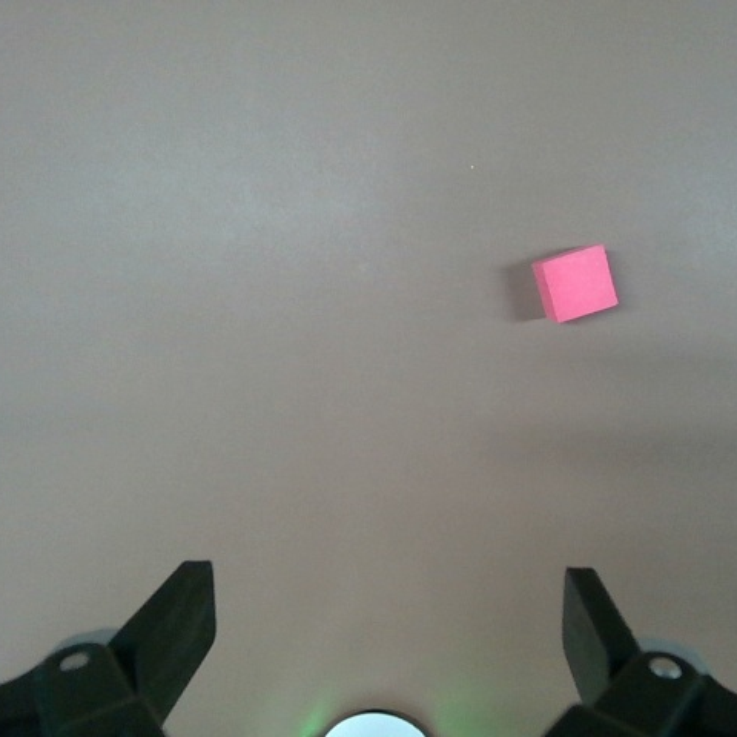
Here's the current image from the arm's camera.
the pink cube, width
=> Something like 6.6 centimeters.
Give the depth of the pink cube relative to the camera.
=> I'd estimate 56.1 centimeters.
